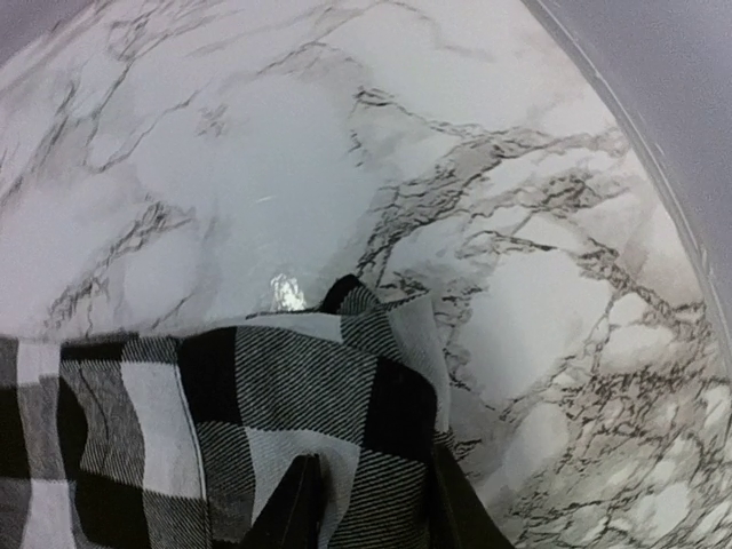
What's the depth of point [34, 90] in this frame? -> 15.2 cm
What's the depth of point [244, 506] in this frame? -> 9.0 cm
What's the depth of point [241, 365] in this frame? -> 9.4 cm
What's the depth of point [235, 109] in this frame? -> 13.7 cm
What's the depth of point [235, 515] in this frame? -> 9.0 cm
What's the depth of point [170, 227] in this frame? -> 12.9 cm
